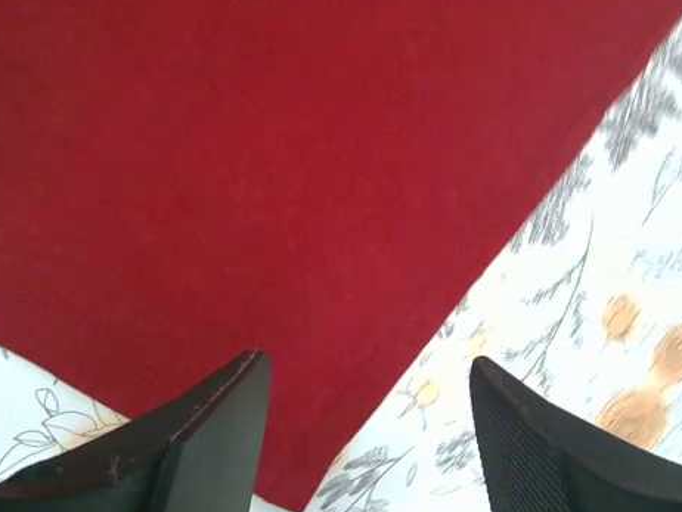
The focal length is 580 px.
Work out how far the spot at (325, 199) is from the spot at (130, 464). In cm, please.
Estimated: 14.7 cm.
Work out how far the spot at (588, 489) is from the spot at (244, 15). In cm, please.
Estimated: 18.1 cm.
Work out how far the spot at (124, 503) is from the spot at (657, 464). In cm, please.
Estimated: 6.9 cm.
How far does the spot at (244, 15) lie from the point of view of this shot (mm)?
198 mm from the camera.
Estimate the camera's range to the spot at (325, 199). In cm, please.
Close to 21.4 cm.
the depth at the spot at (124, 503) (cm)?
Looks like 6.5 cm.
